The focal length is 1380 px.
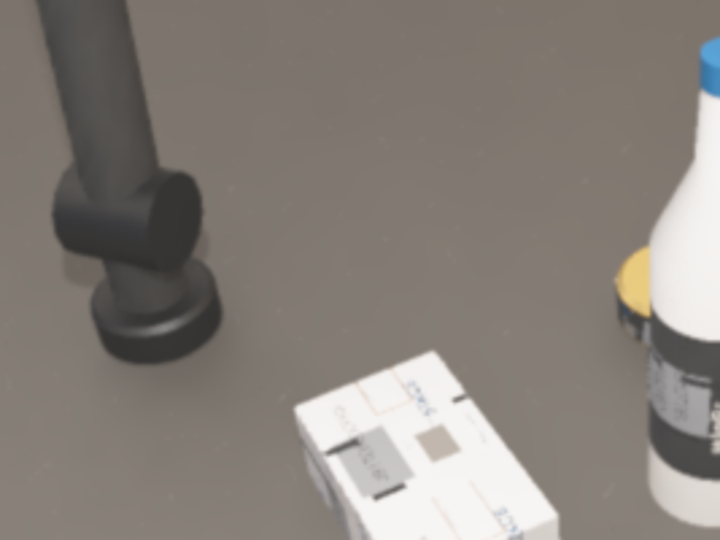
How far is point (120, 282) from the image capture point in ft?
3.174

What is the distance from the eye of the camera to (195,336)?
0.985m

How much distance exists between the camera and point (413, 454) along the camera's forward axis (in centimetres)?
80.6

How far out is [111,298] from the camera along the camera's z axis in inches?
39.35

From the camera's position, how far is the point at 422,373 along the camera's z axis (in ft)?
2.818

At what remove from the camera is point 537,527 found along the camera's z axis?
2.481 ft
